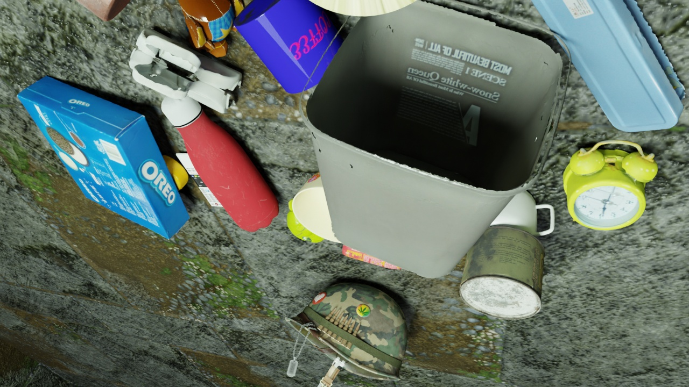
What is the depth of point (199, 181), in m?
0.794
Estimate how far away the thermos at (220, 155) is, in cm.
69.6
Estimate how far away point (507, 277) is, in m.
0.547
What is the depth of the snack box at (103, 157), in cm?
76.2
